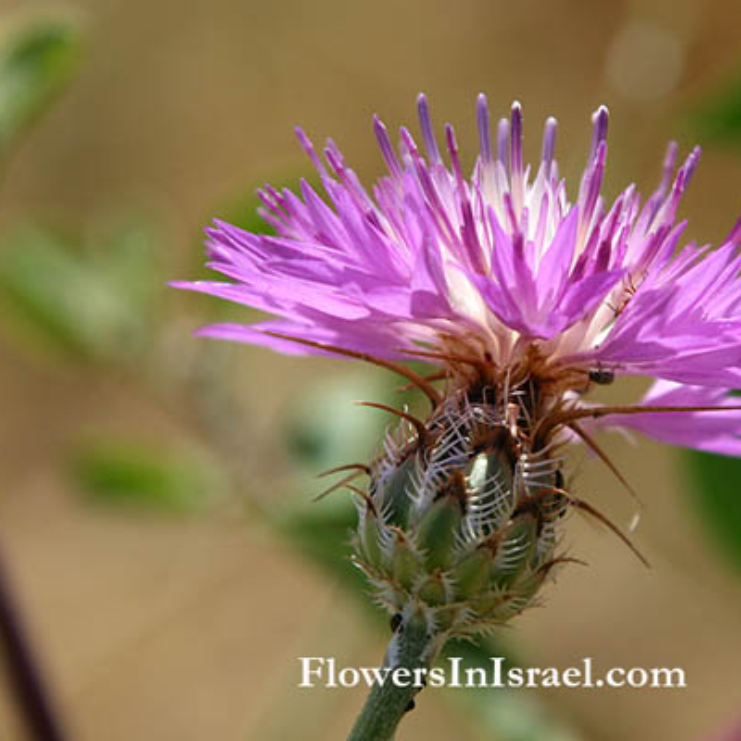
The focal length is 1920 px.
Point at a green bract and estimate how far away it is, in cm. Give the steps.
Pixel: (460, 521)
Opposite edges: (430, 630), (491, 406)
Size in the image = sqrt((491 - 430)^2 + (630 - 406)^2) = 232 px
True size ≈ 1.4 cm
Distance = focal length * true size / size in the image = 1920 * 1.4 / 232 = 11.6 cm
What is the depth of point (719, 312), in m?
0.115
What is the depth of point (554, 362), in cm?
11.9
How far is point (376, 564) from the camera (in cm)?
11.3
